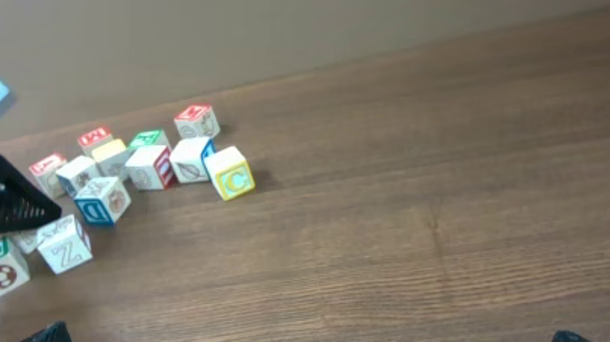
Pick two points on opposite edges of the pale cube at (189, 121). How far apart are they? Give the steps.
Actual size: about 4.2 cm
Edge pixels: (174, 121), (217, 121)
Size in pixels = 217 - 174 = 43 px
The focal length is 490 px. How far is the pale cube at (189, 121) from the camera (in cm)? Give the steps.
Distance = focal length * actual size / size in pixels = 490 * 4.2 / 43 = 47.9 cm
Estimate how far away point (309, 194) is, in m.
0.397
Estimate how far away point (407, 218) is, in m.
0.348
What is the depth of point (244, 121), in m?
0.528
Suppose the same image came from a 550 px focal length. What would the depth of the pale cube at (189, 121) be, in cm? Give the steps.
Distance = focal length * actual size / size in pixels = 550 * 4.2 / 43 = 53.7 cm
